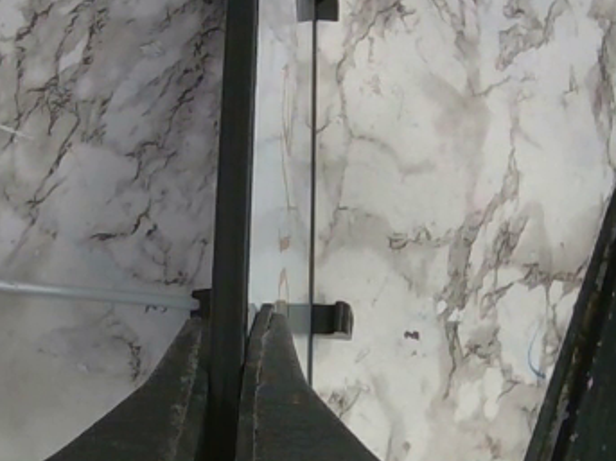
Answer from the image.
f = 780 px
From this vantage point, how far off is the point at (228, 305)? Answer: About 122 mm.
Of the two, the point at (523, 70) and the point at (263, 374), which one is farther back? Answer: The point at (523, 70).
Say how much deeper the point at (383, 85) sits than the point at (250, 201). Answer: About 289 mm.
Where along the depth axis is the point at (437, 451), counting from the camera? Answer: About 379 mm.
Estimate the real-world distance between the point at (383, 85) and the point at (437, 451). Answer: About 190 mm.
